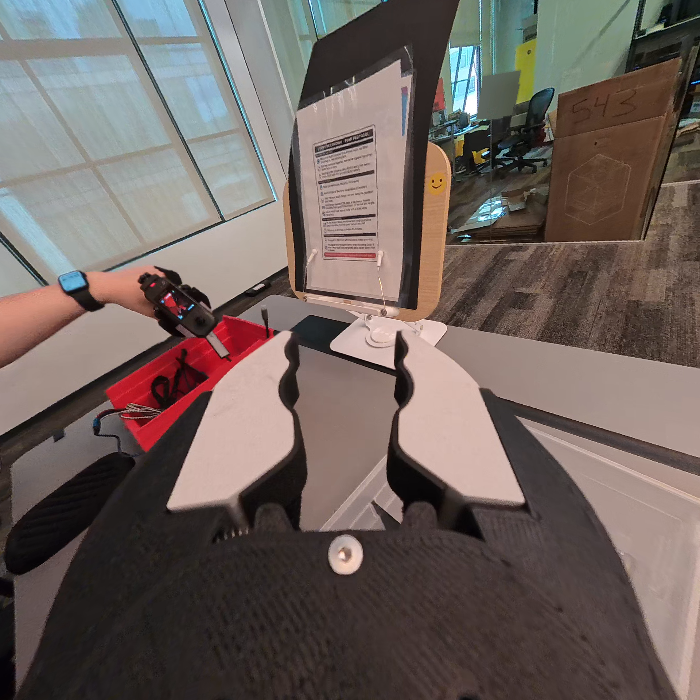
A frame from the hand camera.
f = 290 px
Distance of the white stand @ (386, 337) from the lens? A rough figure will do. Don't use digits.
Six hundred thirty millimetres.
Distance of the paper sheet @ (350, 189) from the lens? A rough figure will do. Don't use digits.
Four hundred fifty-four millimetres.
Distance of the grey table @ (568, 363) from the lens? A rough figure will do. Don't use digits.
Four hundred sixty-two millimetres.
